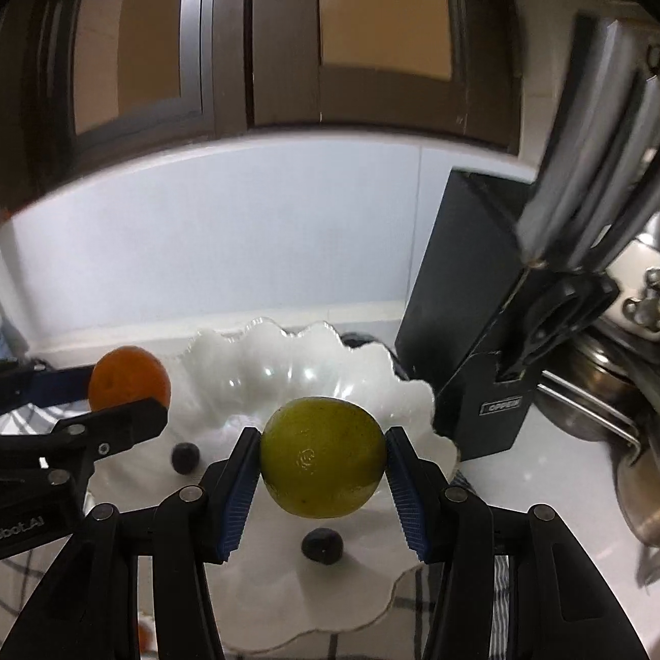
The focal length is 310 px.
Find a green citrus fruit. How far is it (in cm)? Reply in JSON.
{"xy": [322, 457], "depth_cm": 9.8}
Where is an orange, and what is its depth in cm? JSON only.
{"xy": [128, 374], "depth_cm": 12.7}
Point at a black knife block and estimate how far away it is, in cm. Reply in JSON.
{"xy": [474, 290], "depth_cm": 18.0}
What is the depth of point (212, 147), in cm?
24.8
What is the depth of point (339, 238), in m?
0.320
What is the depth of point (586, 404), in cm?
21.8
